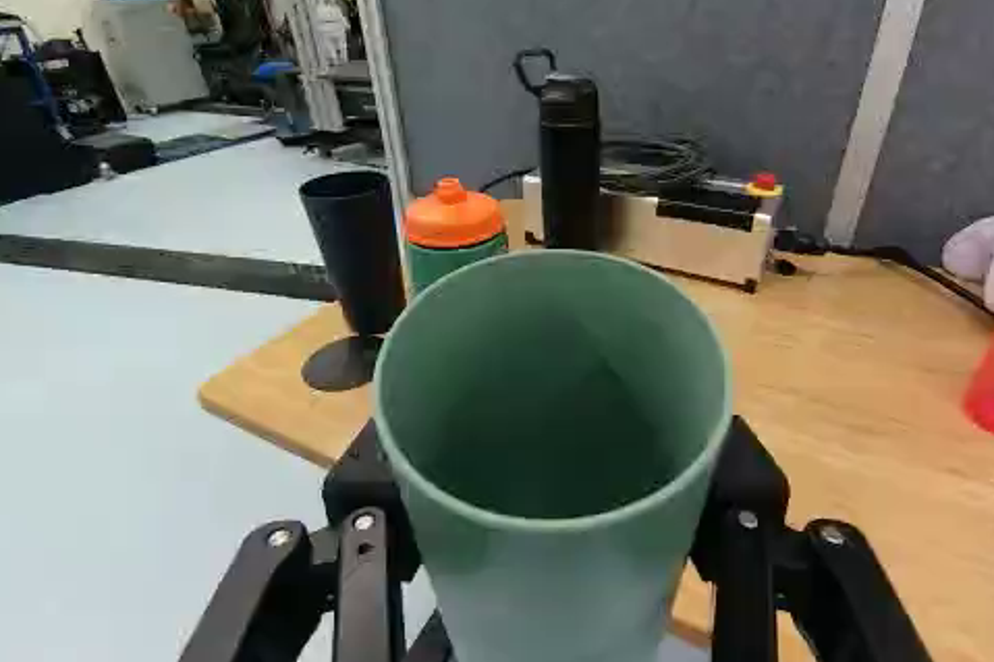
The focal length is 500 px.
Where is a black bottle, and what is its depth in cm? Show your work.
Location: (569, 158)
Endpoints: (540, 160), (600, 160)
Apparent span = 600 − 540 = 60 px
Real span ≈ 6.8 cm
Distance from the camera = focal length × real span / apparent span = 500 × 6.8 / 60 = 56.7 cm
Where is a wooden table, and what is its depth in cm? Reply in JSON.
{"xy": [874, 472], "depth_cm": 38.7}
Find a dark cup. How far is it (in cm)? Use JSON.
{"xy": [360, 252], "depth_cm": 46.9}
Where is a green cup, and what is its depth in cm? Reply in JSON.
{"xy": [550, 604], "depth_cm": 9.1}
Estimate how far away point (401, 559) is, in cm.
12.6
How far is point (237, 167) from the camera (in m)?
3.359
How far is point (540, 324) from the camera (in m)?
0.139
